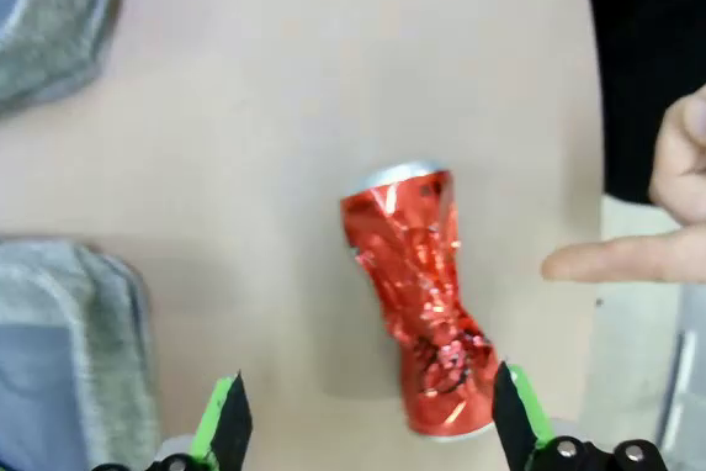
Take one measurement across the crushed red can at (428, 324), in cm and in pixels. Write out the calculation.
Actual size ≈ 11.9 cm
Opposite edges: (388, 169), (458, 437)
Size in the image = √((458 − 388)² + (437 − 169)²) = 277 px
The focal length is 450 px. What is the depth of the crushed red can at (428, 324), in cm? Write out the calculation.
Distance = focal length × actual size ÷ size in the image = 450 × 11.9 ÷ 277 = 19.3 cm
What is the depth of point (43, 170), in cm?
19.4
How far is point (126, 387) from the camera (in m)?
0.190
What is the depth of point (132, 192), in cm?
20.4
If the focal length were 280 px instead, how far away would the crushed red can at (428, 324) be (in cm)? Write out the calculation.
Distance = focal length × actual size ÷ size in the image = 280 × 11.9 ÷ 277 = 12.0 cm
